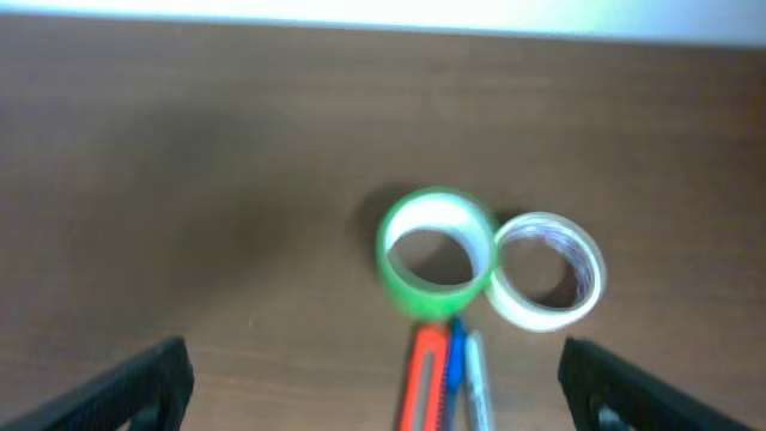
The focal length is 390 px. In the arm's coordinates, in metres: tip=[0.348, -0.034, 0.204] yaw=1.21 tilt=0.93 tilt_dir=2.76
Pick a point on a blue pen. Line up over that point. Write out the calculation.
Blue pen: at (456, 364)
Spot straight below the gripper: (370, 404)
Error right in the image ≈ 0.064 m
Error up in the image ≈ 0.026 m
Image right, in the arm's axes = (cos(yaw), sin(yaw)) = (cos(1.21), sin(1.21)) = (0.353, 0.936)
Image up, in the arm's axes = (-sin(yaw), cos(yaw)) = (-0.936, 0.353)
Move = error right × image right + error up × image up = 0.064 × (0.353, 0.936) + 0.026 × (-0.936, 0.353) = (-0.002, 0.069) m
Goal = tip + move = (0.348, -0.034) + (-0.002, 0.069) = (0.346, 0.035) m
Length of the move = √((-0.002)² + 0.069²) = 0.069 m
Lined up to begin with (within 0.02 m)? 0.069 ≥ 0.02, so no
